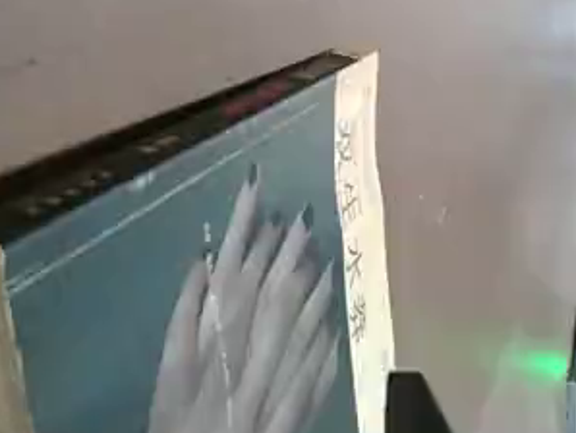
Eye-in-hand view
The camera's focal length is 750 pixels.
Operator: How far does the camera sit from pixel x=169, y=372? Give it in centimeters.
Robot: I'd say 15.9 centimeters.
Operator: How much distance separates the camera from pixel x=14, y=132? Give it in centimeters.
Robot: Roughly 15.2 centimeters from the viewpoint.
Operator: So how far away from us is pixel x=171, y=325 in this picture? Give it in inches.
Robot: 6.3 inches from the camera.
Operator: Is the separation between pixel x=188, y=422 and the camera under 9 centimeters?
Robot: No.
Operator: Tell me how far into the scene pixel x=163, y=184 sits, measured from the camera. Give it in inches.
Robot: Around 6.0 inches.
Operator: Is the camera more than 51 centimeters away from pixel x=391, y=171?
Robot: No.
